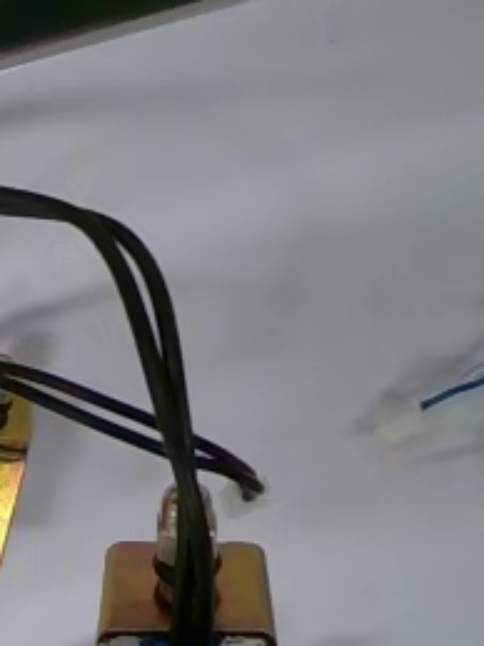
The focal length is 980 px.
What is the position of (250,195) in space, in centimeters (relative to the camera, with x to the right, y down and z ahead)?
(0.1, -2.0, 14.9)

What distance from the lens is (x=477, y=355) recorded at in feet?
0.561

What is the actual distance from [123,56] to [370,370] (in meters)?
0.068

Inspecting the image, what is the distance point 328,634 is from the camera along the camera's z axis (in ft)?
0.651

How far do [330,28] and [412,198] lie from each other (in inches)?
1.21

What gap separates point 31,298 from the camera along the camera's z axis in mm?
151

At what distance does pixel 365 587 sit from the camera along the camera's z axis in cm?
19.3

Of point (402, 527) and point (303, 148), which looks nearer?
point (303, 148)

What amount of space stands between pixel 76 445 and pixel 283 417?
3.5cm

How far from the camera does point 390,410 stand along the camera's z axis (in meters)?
0.173

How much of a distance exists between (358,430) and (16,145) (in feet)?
0.254

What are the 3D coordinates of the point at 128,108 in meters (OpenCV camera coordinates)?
(-0.016, -0.031, 0.139)

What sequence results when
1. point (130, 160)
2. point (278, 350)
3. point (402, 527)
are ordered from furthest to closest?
point (402, 527) → point (278, 350) → point (130, 160)

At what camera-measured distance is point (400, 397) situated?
17.3 centimetres

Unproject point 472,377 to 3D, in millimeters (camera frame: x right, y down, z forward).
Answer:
(40, 9, 173)

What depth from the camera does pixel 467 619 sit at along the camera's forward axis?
20.3cm

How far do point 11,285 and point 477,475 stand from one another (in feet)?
0.301

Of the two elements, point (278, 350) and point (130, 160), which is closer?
point (130, 160)

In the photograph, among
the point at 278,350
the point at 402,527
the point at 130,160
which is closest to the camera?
the point at 130,160

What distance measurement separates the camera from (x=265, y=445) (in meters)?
0.173

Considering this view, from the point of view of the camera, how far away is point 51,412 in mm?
161

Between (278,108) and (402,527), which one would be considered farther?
(402,527)
